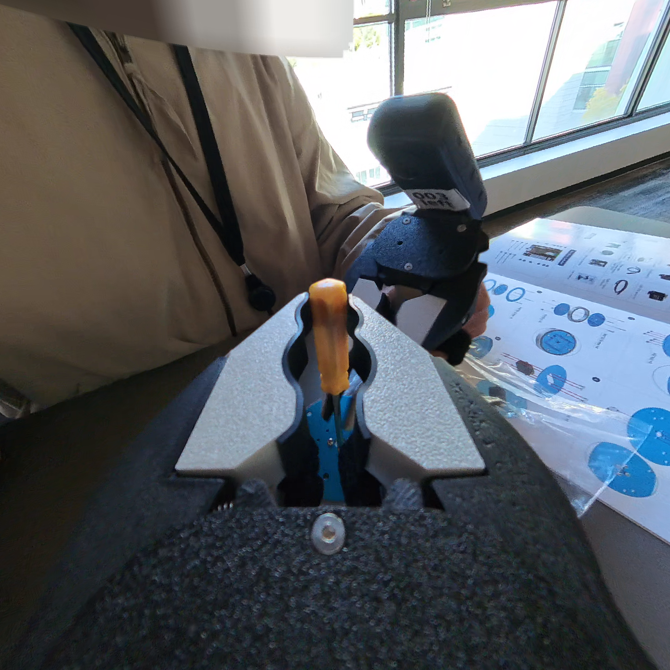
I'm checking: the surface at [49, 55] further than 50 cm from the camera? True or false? False
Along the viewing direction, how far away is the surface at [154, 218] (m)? I'd say 0.283 m.
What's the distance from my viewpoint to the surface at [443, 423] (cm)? I'd estimate 7.4 cm.
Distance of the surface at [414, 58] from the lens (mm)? 1691 mm.
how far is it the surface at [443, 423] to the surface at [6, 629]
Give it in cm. Just about 28.3 cm.
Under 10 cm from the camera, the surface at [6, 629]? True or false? False
